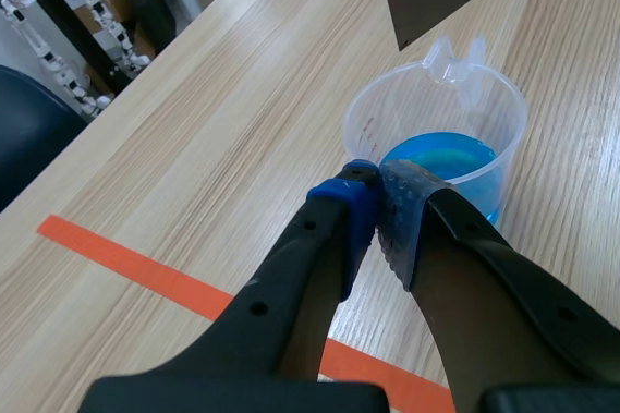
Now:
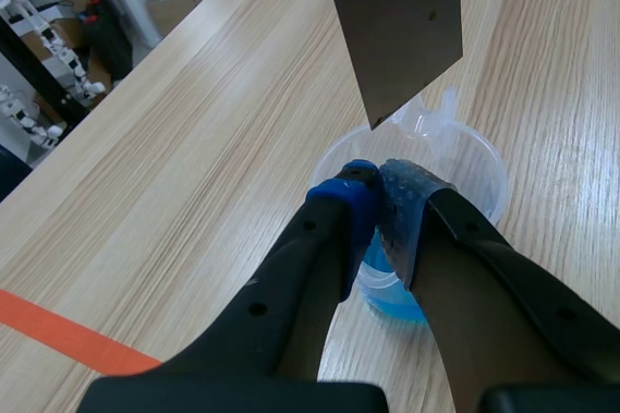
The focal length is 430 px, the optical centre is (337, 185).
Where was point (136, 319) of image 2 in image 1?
[184, 248]
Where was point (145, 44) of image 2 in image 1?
[188, 19]
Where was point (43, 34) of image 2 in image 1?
[94, 8]
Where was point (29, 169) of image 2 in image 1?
[85, 124]
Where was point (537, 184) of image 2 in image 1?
[563, 137]
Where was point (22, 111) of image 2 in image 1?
[74, 81]
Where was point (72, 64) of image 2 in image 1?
[120, 38]
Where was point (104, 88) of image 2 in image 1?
[148, 61]
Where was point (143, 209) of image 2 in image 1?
[190, 155]
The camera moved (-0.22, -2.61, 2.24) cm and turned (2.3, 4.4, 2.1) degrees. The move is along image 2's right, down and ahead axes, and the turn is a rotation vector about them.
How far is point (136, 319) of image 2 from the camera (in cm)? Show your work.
Match in image 1: (184, 248)
Lens distortion: small
With the camera's turn undone = (184, 248) rotated by (-2.3, -4.4, -2.1) degrees = (147, 274)
Disparity in y = 274 - 319 = -45 px
Pixels from centre = 274 - 185 = 89 px
Depth = (focal length × move down - pixels from centre × move ahead) / disparity = (430 × (-2.61) - 89 × 2.24) / (-45) = (-1122.3 - 199.36) / (-45) = -1321.66 / (-45) = 29.4 cm
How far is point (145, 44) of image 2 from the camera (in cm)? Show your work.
Match in image 1: (188, 19)
Lens distortion: small
With the camera's turn undone = (188, 19) rotated by (-2.3, -4.4, -2.1) degrees = (147, 40)
Disparity in y = 40 - 44 = -4 px, too small to triangulate
Depth by eye ≈ 220.6 cm
